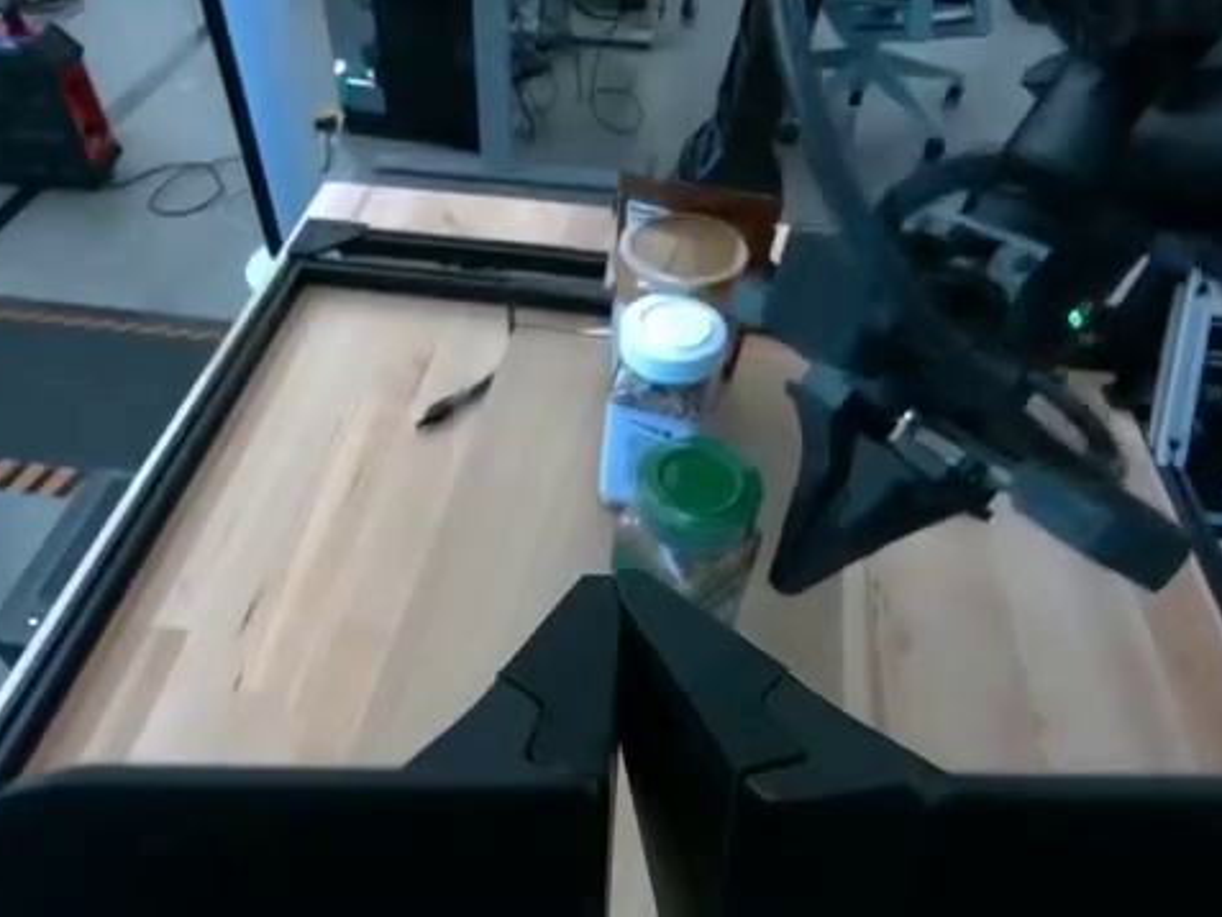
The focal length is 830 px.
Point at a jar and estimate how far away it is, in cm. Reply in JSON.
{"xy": [675, 331], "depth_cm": 34.3}
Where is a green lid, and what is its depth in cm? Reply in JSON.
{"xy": [698, 477], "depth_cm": 29.6}
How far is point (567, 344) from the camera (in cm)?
50.1
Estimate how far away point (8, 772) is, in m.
0.463
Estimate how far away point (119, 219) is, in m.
2.247
